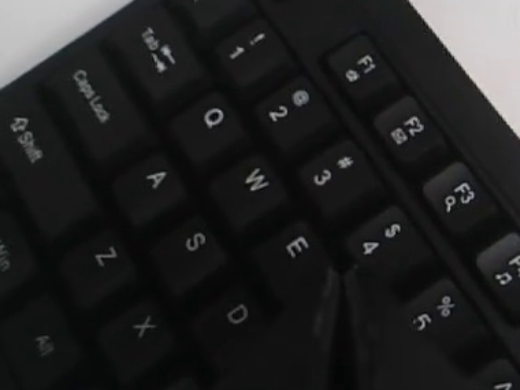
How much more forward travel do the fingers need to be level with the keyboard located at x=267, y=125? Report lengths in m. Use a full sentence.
Along where the gripper points, the separation between its tips and the keyboard located at x=267, y=125 is 0.052 m.

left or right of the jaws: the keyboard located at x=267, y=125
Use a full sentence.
The keyboard located at x=267, y=125 lies to the gripper's left.

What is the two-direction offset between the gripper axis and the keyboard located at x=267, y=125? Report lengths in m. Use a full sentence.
The sideways and vertical offset from the gripper's axis to the keyboard located at x=267, y=125 is 0.016 m to the left and 0.026 m up.

